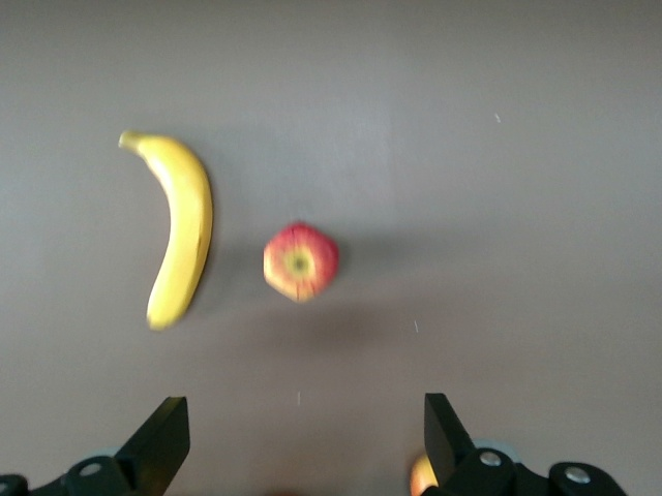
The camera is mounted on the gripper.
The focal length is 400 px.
**Estimate the camera's range to the surface at (236,233).
A) 70 cm
B) 40 cm
C) 124 cm
D) 23 cm**
B)

**Find the depth of the surface at (239,262).
A) 20 cm
B) 41 cm**
B)

**Give the depth of the long yellow banana near (181,230) relative to the camera.
A) 37 cm
B) 73 cm
C) 19 cm**
A)

**Now determine: the surface at (196,454) or the surface at (185,424), which is farther from the camera?
A) the surface at (196,454)
B) the surface at (185,424)**
A)

**Give the depth of the surface at (146,179) relative to the camera.
A) 26 cm
B) 39 cm**
B)

**Which lies at the greater depth: the surface at (161,416) or the surface at (382,45)?
A) the surface at (382,45)
B) the surface at (161,416)**
A)

